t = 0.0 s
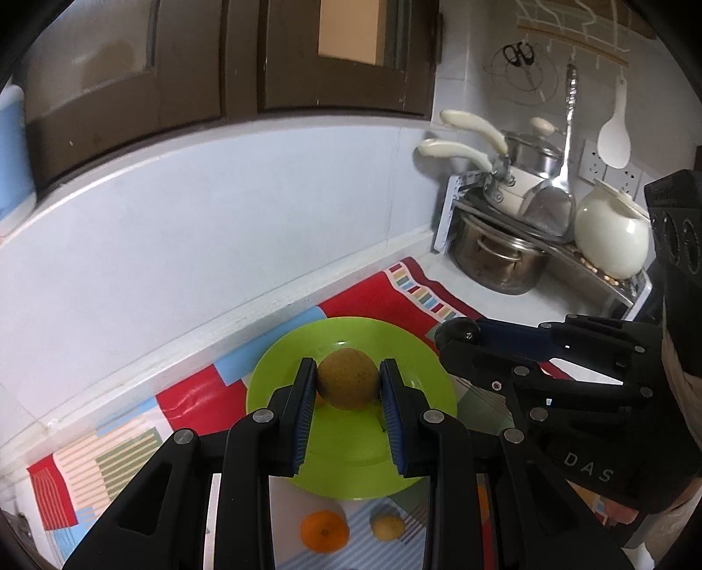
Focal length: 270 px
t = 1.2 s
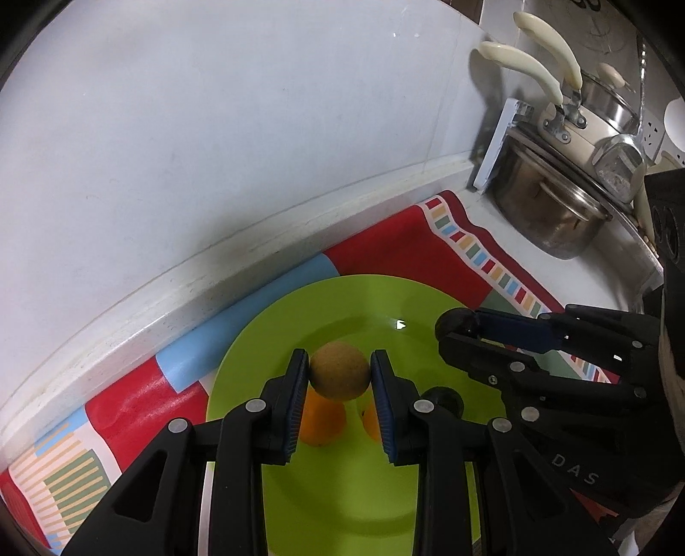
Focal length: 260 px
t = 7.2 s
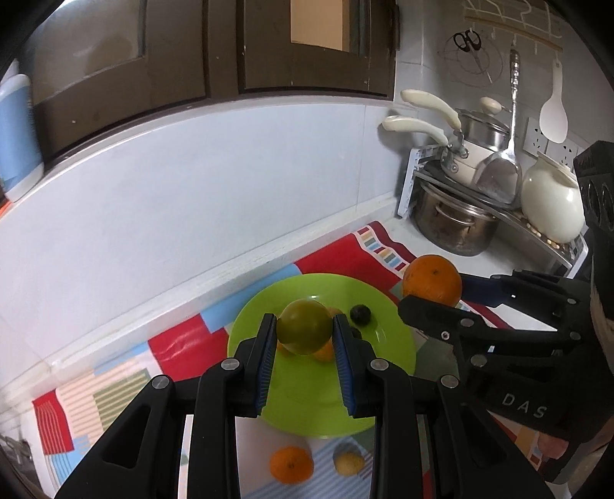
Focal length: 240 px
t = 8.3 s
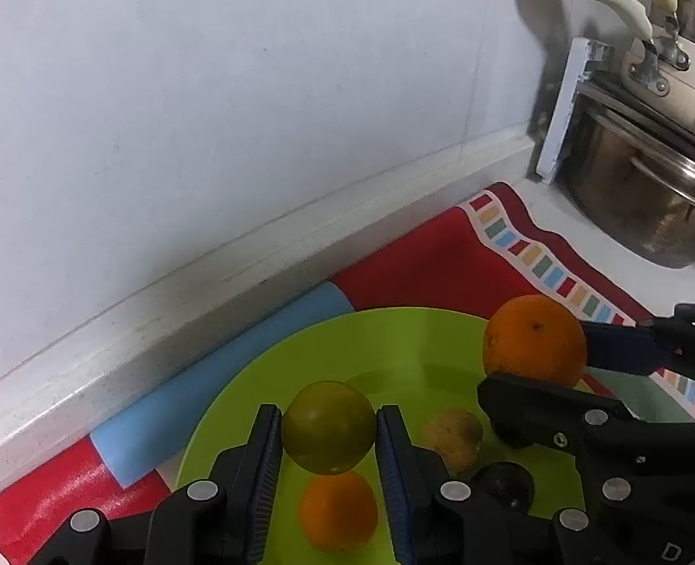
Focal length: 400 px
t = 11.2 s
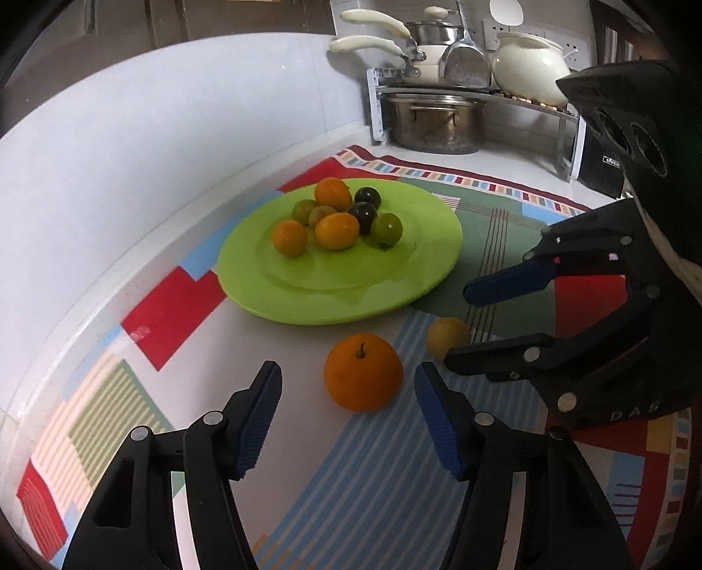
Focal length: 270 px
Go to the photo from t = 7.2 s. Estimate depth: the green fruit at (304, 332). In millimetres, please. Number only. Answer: 108
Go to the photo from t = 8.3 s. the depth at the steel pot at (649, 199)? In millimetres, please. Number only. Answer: 275
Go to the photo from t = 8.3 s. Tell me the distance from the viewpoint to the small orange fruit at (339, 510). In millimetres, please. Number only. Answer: 130
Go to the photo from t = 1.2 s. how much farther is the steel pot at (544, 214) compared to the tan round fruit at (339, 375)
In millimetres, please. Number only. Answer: 155
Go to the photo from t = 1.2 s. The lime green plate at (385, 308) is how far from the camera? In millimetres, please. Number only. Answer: 195
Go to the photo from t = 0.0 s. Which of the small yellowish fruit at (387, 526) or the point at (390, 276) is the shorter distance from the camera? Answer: small yellowish fruit at (387, 526)
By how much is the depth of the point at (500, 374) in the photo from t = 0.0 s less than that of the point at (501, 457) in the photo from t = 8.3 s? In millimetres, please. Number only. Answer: 72
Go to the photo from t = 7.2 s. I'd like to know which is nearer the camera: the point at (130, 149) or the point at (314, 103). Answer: point at (130, 149)
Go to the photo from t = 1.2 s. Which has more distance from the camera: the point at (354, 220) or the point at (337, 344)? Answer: point at (354, 220)
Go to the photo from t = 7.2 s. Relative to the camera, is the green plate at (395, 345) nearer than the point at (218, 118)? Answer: No
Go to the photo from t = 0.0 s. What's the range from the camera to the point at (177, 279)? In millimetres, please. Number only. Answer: 221
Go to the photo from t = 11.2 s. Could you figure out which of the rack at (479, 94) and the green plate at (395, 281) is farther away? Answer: rack
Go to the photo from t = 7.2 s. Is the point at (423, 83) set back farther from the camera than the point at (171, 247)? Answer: Yes
